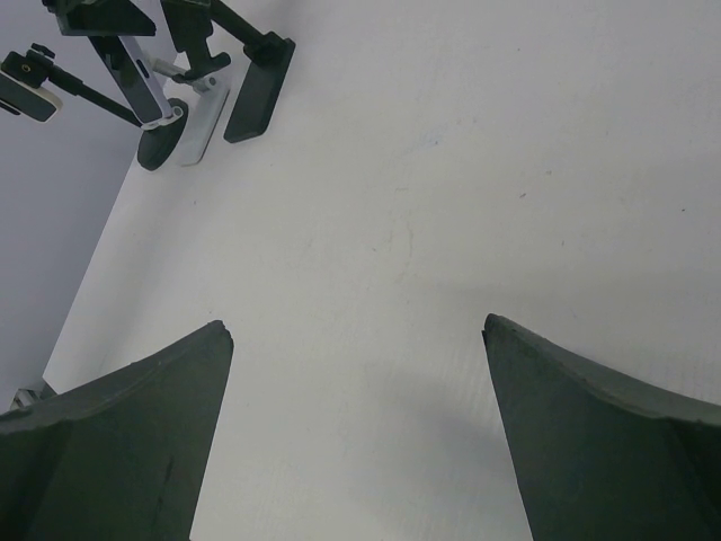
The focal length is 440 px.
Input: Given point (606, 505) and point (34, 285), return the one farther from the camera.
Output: point (34, 285)
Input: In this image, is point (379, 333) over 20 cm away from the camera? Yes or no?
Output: yes
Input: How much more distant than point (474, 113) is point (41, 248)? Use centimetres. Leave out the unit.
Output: 42.9
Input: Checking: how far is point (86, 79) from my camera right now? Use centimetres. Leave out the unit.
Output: 72.7
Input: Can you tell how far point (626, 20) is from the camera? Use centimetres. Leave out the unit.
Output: 22.7
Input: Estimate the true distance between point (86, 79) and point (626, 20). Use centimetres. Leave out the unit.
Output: 80.4
